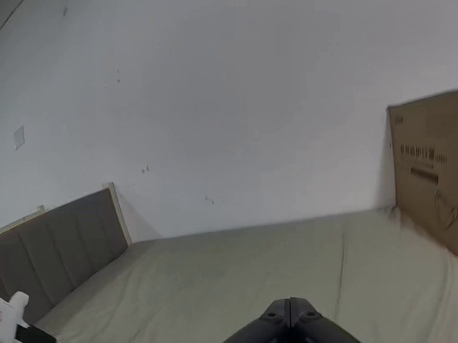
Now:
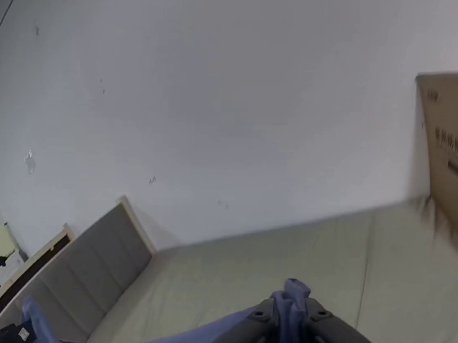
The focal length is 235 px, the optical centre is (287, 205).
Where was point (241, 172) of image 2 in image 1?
[232, 171]
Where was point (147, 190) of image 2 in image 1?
[137, 180]
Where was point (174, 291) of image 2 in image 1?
[152, 271]
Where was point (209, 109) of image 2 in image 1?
[214, 111]
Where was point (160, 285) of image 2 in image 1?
[136, 268]
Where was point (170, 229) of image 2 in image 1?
[151, 222]
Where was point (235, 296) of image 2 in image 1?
[217, 272]
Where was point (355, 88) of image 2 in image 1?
[337, 110]
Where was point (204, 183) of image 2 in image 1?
[195, 178]
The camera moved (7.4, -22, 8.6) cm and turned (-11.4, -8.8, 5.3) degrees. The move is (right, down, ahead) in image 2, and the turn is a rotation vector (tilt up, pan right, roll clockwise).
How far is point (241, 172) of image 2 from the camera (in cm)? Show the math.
Same point in image 1: (232, 171)
Lens distortion: small
With the camera's turn undone = (232, 171) rotated by (11.4, 8.8, -5.3) degrees = (262, 126)
Shift in y = 126 - 172 = -46 px
Pixels from centre = 126 - 205 = -79 px
Depth = (focal length * move down - pixels from centre * move ahead) / shift = (235 * (-22) - (-79) * 8.6) / (-46) = (-5170 - (-679.4)) / (-46) = -4490.6 / (-46) = 97.6 cm
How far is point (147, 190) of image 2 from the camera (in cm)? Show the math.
Same point in image 1: (137, 180)
Lens distortion: too large to triangulate
Estimated depth ≈ 109.3 cm
